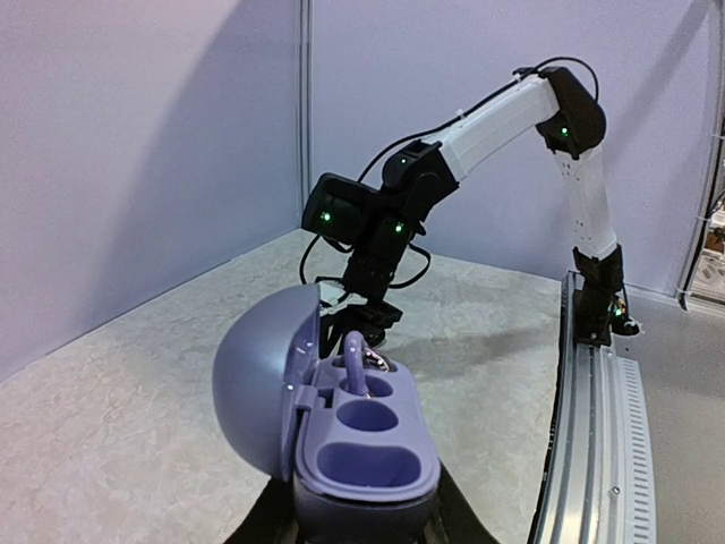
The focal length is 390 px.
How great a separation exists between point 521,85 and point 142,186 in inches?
25.39

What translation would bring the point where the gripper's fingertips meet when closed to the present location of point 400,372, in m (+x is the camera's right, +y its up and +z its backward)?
(0.010, 0.026, -0.002)

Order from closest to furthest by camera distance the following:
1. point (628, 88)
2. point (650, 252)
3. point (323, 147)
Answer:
point (628, 88), point (650, 252), point (323, 147)

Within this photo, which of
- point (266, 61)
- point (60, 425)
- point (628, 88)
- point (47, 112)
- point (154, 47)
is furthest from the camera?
point (266, 61)

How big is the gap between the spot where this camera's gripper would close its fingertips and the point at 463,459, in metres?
0.336

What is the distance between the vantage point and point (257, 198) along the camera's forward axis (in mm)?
930

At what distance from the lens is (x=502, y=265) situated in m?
0.896

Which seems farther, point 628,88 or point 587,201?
point 628,88

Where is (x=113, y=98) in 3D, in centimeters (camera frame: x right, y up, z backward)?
(-42.3, 29.1, -52.9)

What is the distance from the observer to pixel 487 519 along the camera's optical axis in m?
0.298

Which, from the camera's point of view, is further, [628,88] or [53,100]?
[628,88]

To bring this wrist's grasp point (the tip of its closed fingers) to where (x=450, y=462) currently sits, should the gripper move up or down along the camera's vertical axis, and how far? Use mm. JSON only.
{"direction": "down", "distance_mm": 155}

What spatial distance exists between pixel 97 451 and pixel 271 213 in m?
0.741

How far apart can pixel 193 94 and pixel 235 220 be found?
1.020ft

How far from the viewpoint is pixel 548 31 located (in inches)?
25.65

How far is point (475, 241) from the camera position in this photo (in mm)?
910

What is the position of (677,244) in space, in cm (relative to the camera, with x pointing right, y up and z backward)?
(71.1, 5.0, -65.8)

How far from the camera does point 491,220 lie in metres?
0.873

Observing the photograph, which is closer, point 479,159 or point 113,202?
point 479,159

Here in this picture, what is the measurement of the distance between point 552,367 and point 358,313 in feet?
1.015

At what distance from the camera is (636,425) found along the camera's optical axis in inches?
14.95

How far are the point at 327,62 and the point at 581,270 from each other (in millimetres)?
797

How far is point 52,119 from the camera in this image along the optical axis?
44.2 centimetres

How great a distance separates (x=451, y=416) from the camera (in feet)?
1.417

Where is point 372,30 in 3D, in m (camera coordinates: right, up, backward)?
(0.032, 0.590, -0.840)

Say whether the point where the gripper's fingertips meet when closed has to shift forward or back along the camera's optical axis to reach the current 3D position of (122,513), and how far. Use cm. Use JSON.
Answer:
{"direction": "forward", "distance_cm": 18.3}

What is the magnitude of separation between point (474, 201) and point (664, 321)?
20.18 inches
